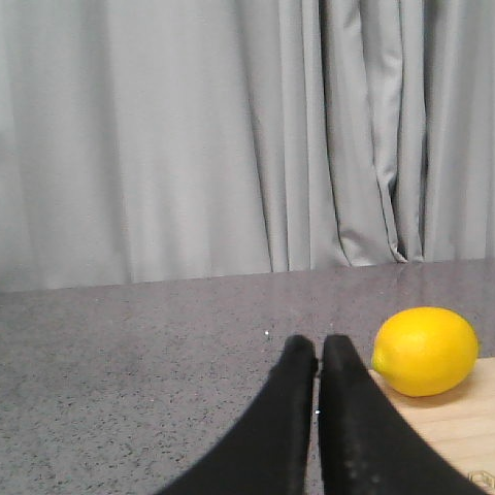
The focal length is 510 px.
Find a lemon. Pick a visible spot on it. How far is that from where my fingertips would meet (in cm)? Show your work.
Where the fingertips would meet: pixel (317, 371), depth ≈ 11.6 cm
Lemon: pixel (427, 345), depth ≈ 36.6 cm
Ahead = object depth - fingertip depth = 36.6 - 11.6 = 25.0 cm
Right of the fingertips ≈ 7.8 cm
Down from the fingertips ≈ 5.3 cm
Total distance = sqrt(ahead^2 + right^2 + down^2) = sqrt(25.0^2 + 7.8^2 + 5.3^2) = 26.7 cm
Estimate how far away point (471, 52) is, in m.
0.719
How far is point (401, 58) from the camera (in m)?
0.680
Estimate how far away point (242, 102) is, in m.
0.679
